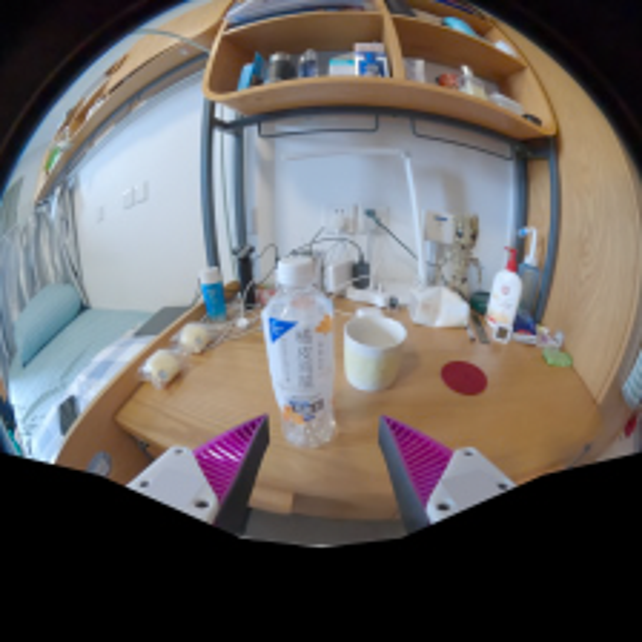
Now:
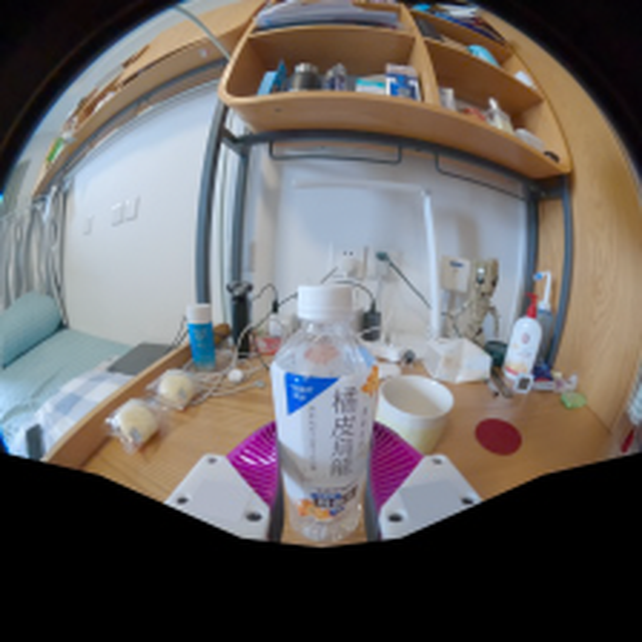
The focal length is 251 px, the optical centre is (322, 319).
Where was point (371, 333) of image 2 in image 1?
[360, 282]
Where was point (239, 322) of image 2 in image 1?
[244, 279]
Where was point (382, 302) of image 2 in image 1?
[373, 253]
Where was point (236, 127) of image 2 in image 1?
[226, 113]
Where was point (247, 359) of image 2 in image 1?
[253, 309]
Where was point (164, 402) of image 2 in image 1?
[185, 349]
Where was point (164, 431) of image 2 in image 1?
[185, 371]
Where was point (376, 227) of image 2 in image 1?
[364, 187]
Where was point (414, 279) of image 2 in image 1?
[400, 233]
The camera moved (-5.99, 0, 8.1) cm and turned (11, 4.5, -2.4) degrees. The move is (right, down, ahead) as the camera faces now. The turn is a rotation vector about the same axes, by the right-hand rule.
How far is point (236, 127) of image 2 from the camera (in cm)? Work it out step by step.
Same point in image 1: (226, 113)
Lens distortion: too large to triangulate
Depth by eye ≈ 51.0 cm
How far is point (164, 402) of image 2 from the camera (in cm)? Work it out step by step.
Same point in image 1: (185, 349)
Lens distortion: too large to triangulate
Depth by eye ≈ 29.3 cm
